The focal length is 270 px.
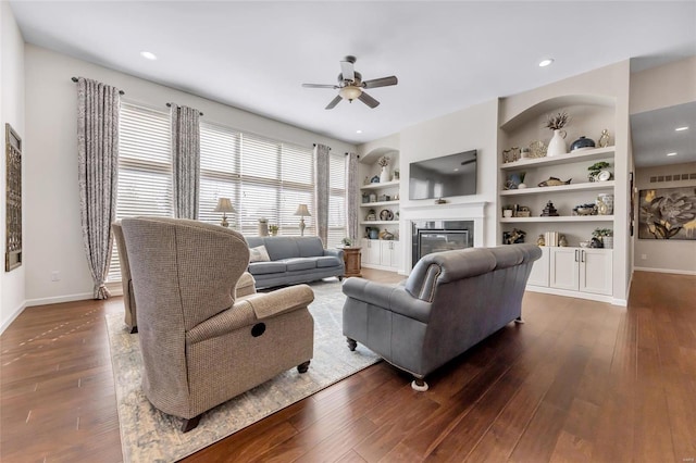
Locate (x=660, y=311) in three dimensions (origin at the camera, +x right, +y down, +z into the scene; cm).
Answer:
(395, 101, 345)

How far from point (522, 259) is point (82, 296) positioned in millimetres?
5492

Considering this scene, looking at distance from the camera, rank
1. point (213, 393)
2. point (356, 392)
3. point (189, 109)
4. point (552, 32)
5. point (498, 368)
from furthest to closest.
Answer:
point (189, 109)
point (552, 32)
point (498, 368)
point (356, 392)
point (213, 393)

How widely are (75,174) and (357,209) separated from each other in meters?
5.40

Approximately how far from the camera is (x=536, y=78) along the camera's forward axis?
13.4 ft

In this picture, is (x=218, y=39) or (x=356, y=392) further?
(x=218, y=39)

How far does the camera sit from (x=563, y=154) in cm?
422

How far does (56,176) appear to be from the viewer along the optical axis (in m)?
3.64

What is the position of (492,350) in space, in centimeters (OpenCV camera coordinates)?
(123, 102, 233)

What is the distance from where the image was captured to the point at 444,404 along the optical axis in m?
1.59

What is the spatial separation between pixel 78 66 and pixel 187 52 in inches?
64.8

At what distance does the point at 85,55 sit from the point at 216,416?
16.0ft

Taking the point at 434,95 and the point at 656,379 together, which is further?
the point at 434,95

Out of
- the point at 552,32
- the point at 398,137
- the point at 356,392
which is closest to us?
the point at 356,392

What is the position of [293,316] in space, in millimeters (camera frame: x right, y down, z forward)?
(-357, 555, 1774)

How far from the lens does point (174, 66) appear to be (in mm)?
3848

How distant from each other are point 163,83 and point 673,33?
6.71 metres

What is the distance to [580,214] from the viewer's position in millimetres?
4238

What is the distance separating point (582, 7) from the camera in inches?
107

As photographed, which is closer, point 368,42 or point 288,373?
point 288,373

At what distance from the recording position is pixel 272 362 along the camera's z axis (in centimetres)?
168

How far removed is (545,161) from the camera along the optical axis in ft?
14.5

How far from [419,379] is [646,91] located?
5227 millimetres
